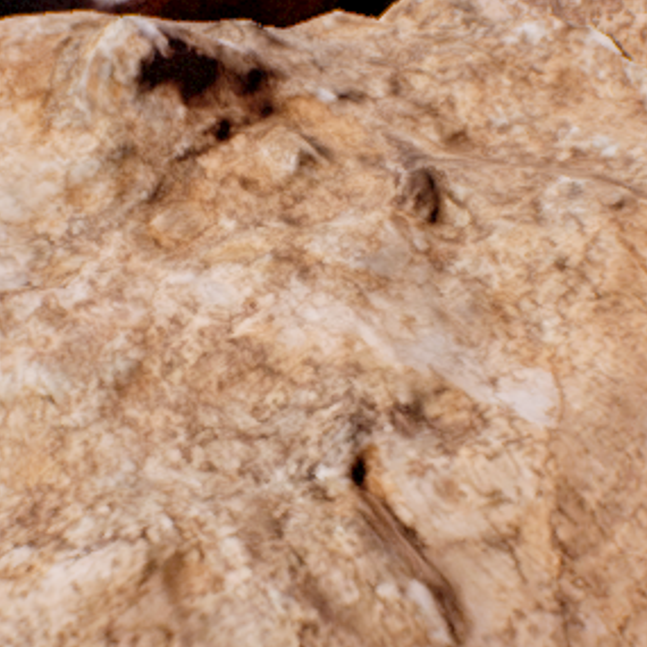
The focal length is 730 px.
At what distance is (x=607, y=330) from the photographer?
15.7 meters

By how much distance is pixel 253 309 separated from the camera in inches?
639

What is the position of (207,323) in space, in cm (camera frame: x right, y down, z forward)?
(-261, -1, 1608)

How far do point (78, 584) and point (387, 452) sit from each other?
5830mm

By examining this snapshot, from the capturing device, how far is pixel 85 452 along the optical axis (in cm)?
1349

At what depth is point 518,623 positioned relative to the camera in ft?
39.1

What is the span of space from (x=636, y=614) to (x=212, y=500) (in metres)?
7.44

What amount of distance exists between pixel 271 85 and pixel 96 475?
47.5ft

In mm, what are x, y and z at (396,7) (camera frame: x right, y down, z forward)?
(2879, -12789, 29434)

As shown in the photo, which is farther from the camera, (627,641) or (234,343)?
(234,343)

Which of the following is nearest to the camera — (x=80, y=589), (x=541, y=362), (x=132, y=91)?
(x=80, y=589)

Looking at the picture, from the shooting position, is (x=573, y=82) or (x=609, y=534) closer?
(x=609, y=534)

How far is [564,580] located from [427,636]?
3066mm

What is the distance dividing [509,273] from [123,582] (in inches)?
423

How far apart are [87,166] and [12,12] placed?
9900mm

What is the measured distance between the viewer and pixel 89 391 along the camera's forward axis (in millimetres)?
14909

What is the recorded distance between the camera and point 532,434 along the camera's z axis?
564 inches

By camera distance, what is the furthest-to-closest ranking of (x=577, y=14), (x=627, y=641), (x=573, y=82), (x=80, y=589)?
1. (x=577, y=14)
2. (x=573, y=82)
3. (x=627, y=641)
4. (x=80, y=589)

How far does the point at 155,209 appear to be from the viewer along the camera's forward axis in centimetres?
1952

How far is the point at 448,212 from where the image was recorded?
1919 cm

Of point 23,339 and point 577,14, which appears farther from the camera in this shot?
point 577,14

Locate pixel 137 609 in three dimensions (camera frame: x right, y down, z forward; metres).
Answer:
(-2.76, 4.21, 10.63)

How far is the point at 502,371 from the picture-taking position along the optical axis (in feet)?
50.7
